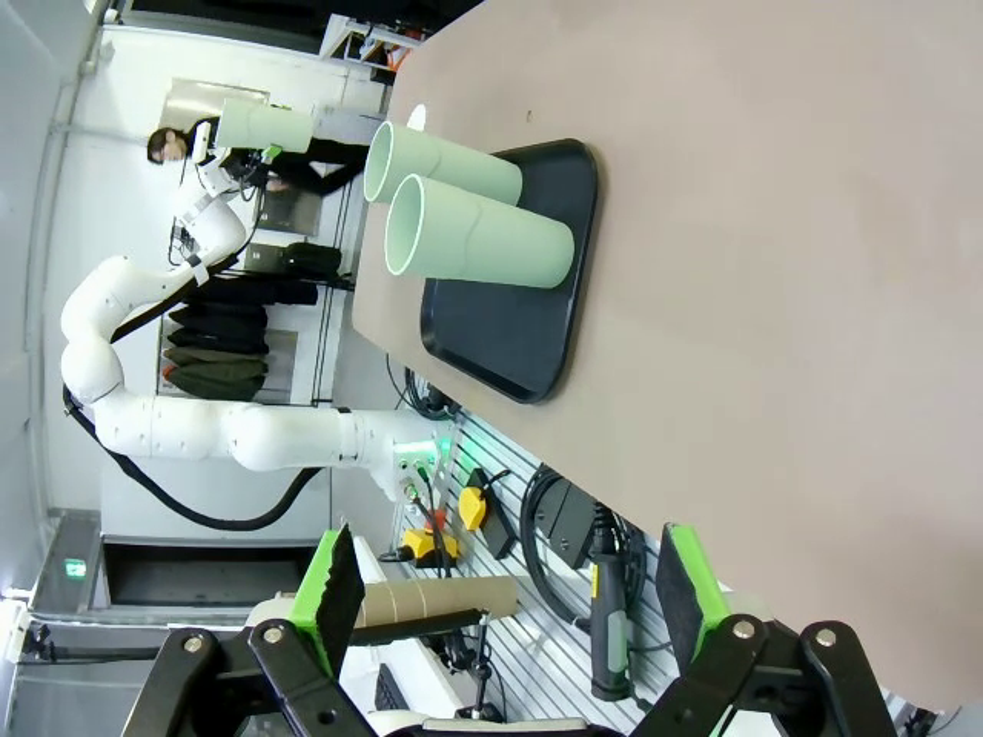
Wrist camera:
How many cm is the cup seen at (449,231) from the camera along each axis? The axes are x right, y down, z forward; give signed x, y, z. (-3.5, -12.3, 43.2)
